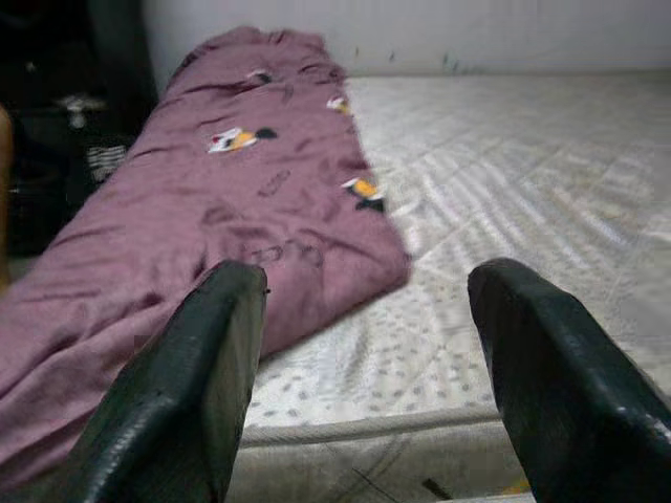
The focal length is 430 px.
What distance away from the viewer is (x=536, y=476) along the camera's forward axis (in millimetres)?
73

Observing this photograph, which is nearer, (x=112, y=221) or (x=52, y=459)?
(x=52, y=459)

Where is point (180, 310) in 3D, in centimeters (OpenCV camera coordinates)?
(-2.7, 1.1, 7.3)

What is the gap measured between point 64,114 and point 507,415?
4.252 feet

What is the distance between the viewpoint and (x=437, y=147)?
850 millimetres

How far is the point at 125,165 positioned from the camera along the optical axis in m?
0.766

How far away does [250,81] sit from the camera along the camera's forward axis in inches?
44.14

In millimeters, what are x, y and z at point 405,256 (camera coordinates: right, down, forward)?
(76, 9, 483)

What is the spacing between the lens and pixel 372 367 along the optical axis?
36.7 centimetres

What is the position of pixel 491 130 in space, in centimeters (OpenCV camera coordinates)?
(33.8, -25.9, 93.9)

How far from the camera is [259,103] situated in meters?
1.028

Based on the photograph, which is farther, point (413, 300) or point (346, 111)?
point (346, 111)

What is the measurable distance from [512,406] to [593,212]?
63.6cm

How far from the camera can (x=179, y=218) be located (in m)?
0.566

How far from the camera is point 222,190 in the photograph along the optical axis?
639 millimetres

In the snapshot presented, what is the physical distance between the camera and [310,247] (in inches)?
16.82

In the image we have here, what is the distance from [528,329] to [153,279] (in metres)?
0.328

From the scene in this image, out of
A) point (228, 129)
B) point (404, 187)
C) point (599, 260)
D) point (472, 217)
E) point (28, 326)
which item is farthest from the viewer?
point (228, 129)

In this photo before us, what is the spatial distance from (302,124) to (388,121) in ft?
0.735

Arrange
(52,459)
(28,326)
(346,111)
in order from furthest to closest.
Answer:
(346,111) → (28,326) → (52,459)

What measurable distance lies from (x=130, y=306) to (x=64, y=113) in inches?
40.09

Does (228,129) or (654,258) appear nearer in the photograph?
(654,258)

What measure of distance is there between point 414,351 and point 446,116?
0.790m
